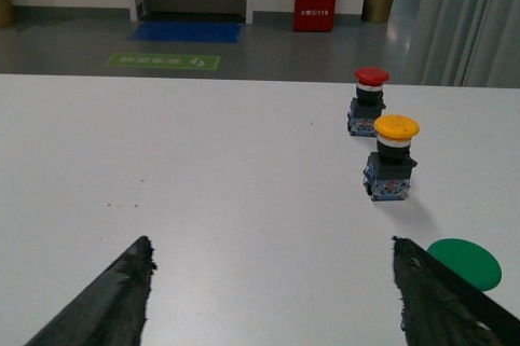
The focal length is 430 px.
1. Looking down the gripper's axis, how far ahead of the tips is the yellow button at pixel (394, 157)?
25.0 centimetres.
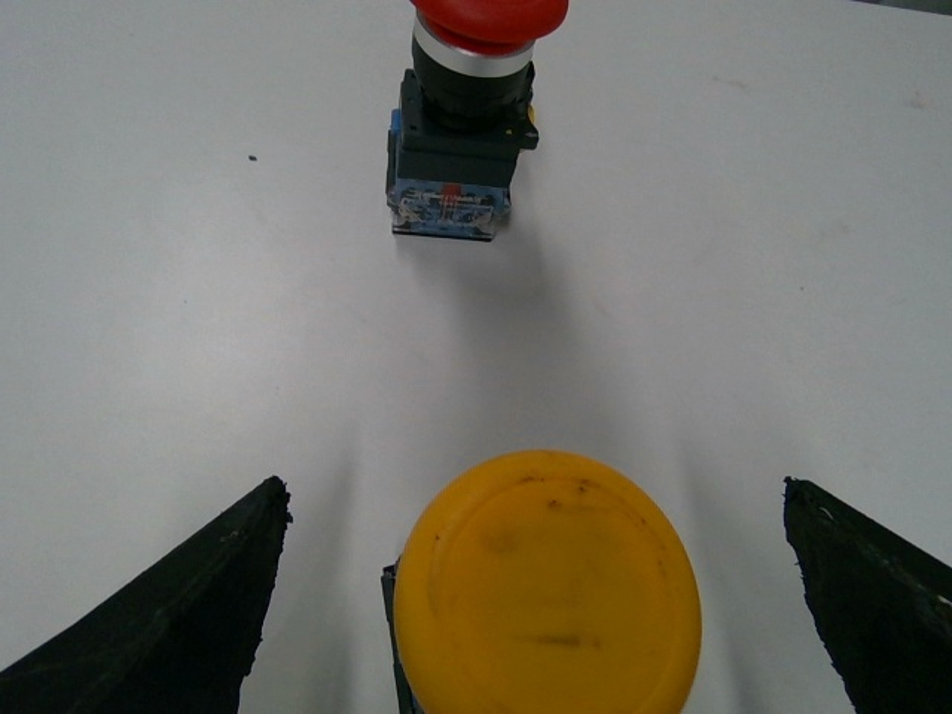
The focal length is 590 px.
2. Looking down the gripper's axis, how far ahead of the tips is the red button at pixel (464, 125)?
8.2 centimetres.
